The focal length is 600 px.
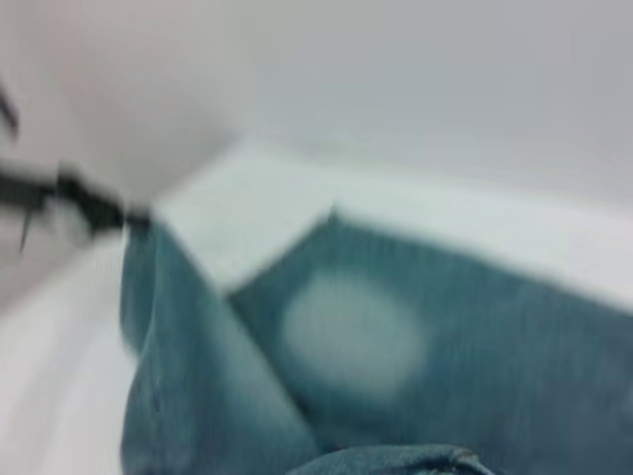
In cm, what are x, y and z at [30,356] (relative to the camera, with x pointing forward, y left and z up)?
(64.4, 31.2, -12.6)

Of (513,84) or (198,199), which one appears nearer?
(513,84)

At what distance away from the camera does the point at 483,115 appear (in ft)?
1.746

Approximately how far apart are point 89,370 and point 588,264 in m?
0.449

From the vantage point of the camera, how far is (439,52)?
0.522m

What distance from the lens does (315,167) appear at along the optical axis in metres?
0.709

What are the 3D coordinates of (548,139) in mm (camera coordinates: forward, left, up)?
(490, -183, 81)

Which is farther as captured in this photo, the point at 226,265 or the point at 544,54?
the point at 226,265

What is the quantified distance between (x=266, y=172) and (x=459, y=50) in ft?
1.051

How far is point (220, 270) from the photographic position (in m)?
0.615

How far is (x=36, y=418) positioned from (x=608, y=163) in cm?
53.6

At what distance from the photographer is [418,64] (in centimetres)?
55.3

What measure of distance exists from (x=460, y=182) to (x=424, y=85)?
0.098 metres

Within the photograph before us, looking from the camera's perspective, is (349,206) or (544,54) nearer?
(544,54)

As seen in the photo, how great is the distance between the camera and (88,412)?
0.526 m

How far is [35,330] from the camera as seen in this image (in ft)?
2.251

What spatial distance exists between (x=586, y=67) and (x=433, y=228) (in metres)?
0.173

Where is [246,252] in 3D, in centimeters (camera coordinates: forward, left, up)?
(62.0, 7.9, -1.4)

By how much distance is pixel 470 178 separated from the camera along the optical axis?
552mm

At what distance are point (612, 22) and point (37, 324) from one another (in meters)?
0.646

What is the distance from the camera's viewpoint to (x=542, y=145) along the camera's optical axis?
50.1 cm
